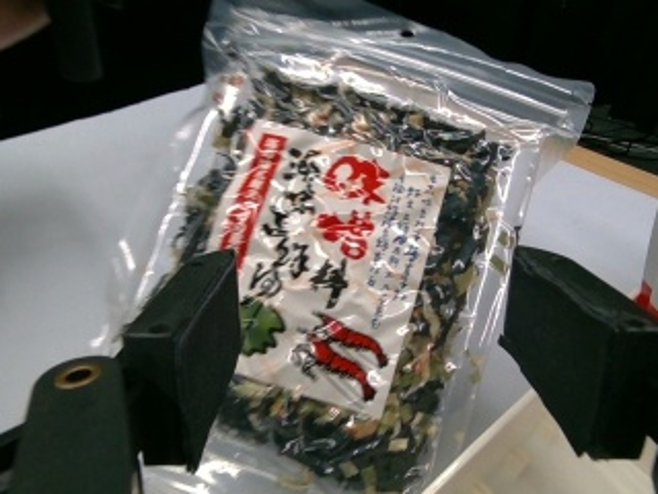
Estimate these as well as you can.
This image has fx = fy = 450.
<question>What's the distance to the point at (650, 165) from the camera position?</question>
<answer>163.7 cm</answer>
<question>What's the distance to the point at (545, 221) from the camera position?</question>
<answer>35.3 cm</answer>
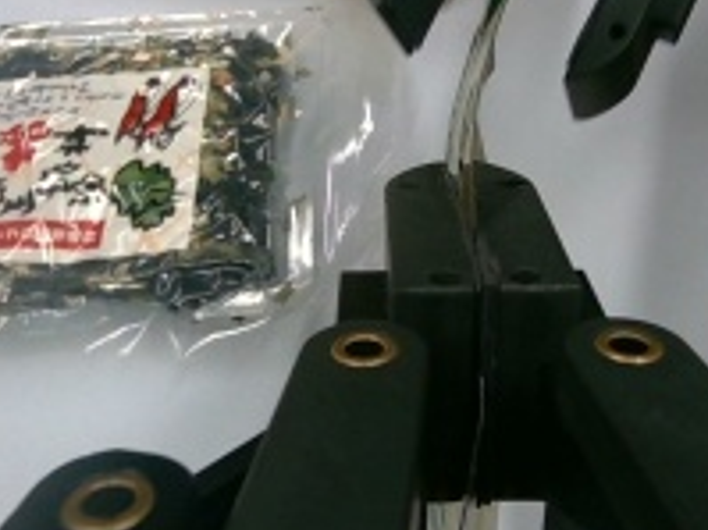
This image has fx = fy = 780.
<question>What's the distance to the point at (243, 250) from the camera position?</question>
<answer>29.5 cm</answer>
<question>What's the distance to the point at (16, 129) from the camera position?</question>
<answer>33.5 cm</answer>
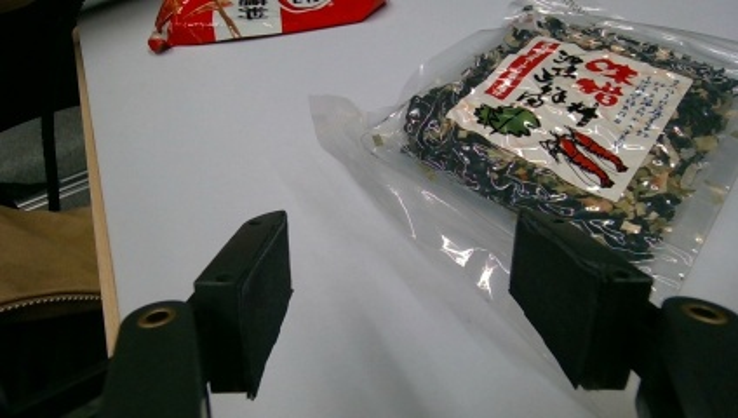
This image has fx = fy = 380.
<question>What's the distance to the dried seaweed bag at (556, 122) from the camera position?</question>
<answer>21.1 cm</answer>
<question>What's the distance to the point at (82, 173) from the camera position?</question>
<answer>120.1 cm</answer>
